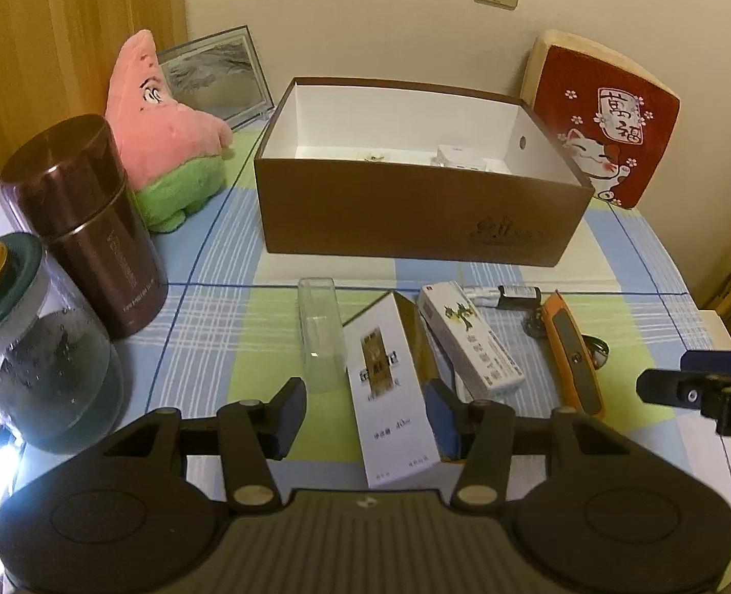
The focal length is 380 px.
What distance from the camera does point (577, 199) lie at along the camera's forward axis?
1.119 feet

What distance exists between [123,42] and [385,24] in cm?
43.9

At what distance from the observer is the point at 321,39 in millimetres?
571

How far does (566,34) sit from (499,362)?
577 millimetres

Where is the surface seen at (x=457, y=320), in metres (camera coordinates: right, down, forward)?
(0.080, 0.020, 0.328)

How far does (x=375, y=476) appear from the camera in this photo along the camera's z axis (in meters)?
0.23

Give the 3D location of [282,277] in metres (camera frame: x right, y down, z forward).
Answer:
(-0.086, -0.020, 0.387)

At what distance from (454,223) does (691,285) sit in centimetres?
141.7

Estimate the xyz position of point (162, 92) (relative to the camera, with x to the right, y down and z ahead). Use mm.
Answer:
(-252, -253, 375)

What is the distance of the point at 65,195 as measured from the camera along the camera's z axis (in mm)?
209

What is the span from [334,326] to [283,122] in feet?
0.94

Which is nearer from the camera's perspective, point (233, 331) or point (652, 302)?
point (233, 331)

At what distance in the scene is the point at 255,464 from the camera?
71 mm

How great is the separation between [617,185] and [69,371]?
2.353 ft

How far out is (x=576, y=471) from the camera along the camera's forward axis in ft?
0.20

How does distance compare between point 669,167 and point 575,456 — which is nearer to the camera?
point 575,456

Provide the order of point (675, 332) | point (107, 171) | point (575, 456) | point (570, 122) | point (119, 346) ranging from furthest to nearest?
point (570, 122)
point (675, 332)
point (119, 346)
point (107, 171)
point (575, 456)

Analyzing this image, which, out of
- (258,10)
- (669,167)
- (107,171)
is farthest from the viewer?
(669,167)

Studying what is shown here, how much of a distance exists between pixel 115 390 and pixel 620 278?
56.9 centimetres

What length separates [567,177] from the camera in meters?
0.38

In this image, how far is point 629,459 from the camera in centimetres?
6.1

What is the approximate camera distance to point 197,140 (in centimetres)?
37.1

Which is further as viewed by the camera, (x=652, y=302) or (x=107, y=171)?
(x=652, y=302)
